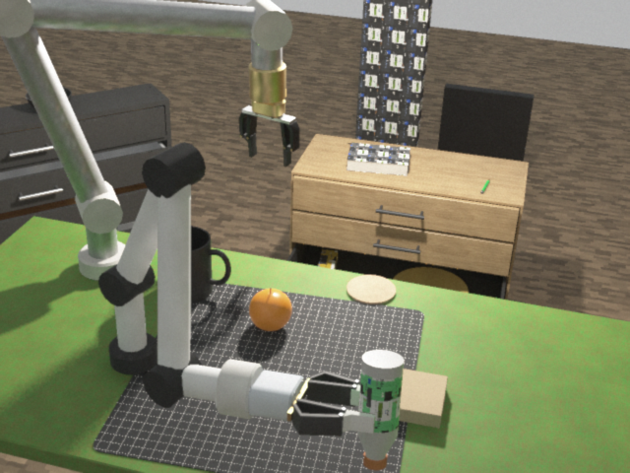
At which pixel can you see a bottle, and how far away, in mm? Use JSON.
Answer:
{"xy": [380, 403], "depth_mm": 1071}

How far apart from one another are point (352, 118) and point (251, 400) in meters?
3.242

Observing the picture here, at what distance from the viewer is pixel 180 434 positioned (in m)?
1.220

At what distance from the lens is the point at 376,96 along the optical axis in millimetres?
3037

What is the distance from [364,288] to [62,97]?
593 millimetres

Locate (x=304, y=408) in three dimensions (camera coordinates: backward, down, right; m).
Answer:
(-1.093, 0.212, -0.013)

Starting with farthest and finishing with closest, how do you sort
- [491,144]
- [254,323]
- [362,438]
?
[491,144]
[254,323]
[362,438]

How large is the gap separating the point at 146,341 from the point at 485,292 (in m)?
1.453

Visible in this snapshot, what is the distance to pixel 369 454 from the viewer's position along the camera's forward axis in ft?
3.635

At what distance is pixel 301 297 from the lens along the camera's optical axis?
1.517 meters

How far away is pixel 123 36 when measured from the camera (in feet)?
17.044

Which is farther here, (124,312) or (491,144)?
(491,144)

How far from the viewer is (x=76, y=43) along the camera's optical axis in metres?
5.061

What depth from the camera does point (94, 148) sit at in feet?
8.840

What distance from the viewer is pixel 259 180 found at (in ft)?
11.964

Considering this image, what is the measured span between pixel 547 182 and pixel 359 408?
281.3 centimetres

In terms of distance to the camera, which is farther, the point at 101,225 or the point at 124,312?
the point at 101,225

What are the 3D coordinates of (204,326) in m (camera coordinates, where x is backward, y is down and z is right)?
(-1.435, 0.146, -0.180)
